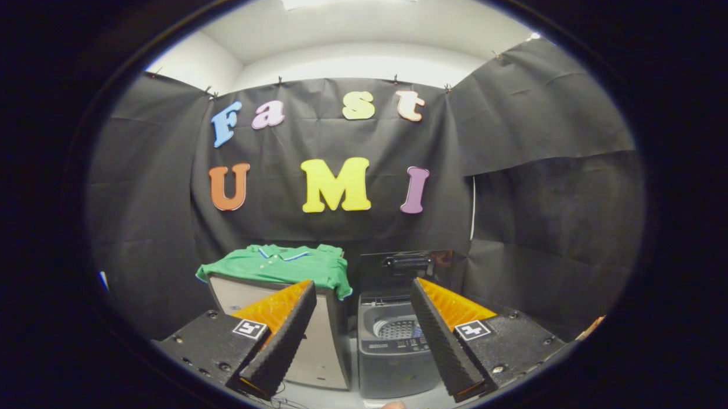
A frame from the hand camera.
the perforated drum at pixel x=398, y=329 camera range (centimetres):
51.0
depth reading for the green polo shirt at pixel x=281, y=266 (centimetres):
44.5
the spot at x=225, y=129 depth from viewpoint (centimetres):
85.1
the spot at x=429, y=183 depth from viewpoint (centimetres):
102.4
the spot at x=372, y=230 z distance from camera (centimetres):
100.2
measured depth of the spot at x=249, y=121 (centimetres):
87.3
the spot at x=222, y=147 camera distance (centimetres):
86.1
